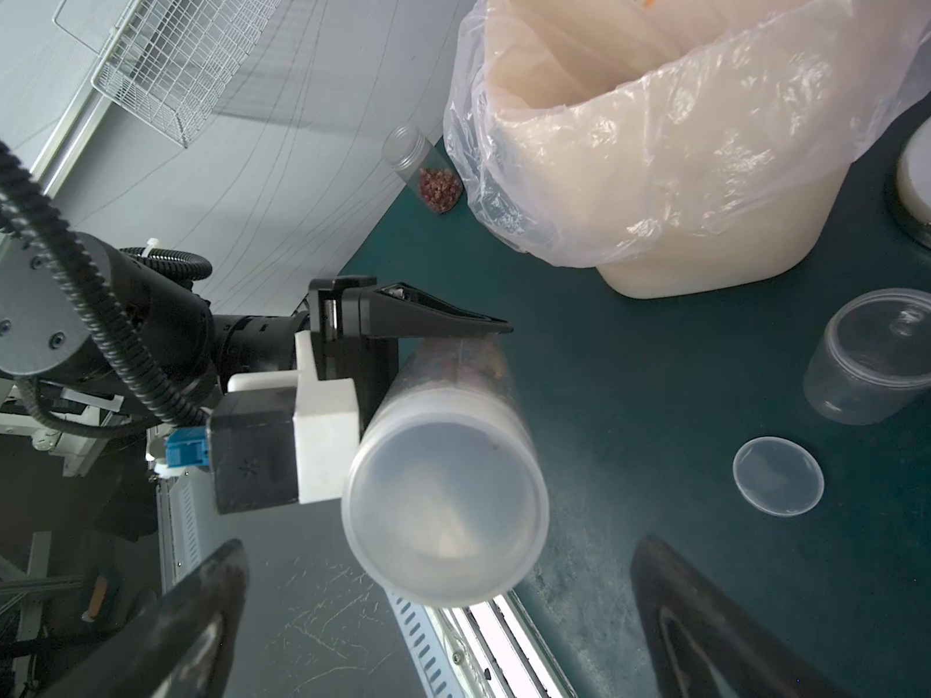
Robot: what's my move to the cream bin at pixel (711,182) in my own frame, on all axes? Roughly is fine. Right: 0.14 m, up: 0.07 m and forward: 0.15 m
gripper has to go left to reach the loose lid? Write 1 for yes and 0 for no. 0
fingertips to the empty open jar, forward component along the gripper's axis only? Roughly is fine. 0.15 m
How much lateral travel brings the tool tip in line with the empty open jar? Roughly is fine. Right: 0.27 m
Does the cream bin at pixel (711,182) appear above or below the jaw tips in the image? Above
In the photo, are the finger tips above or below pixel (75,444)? Below
